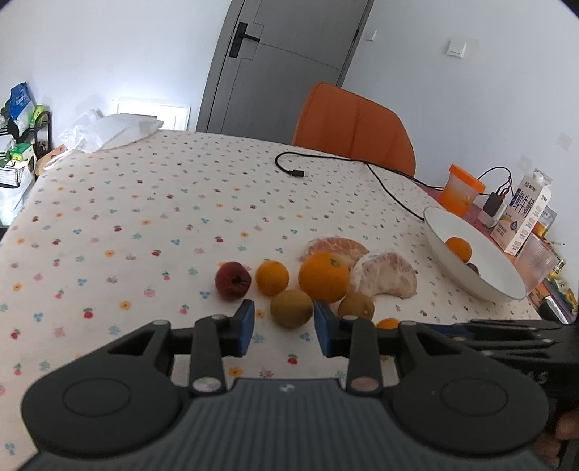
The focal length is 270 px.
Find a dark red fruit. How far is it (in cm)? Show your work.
Position in the image: (232, 280)
Edges: (223, 299), (241, 263)
Span in the image = √((241 - 223)² + (299 - 263)²) = 40 px
Actual span ≈ 2.7 cm
Distance = focal length · actual span / span in the image = 270 · 2.7 / 40 = 18.2 cm
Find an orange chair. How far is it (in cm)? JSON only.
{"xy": [356, 127], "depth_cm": 81.4}
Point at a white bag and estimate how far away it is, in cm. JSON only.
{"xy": [116, 132], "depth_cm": 29.2}
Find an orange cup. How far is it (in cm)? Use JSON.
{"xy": [461, 190], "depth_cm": 51.6}
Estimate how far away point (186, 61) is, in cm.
124.0
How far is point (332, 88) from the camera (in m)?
0.720
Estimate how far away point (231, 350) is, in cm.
9.7
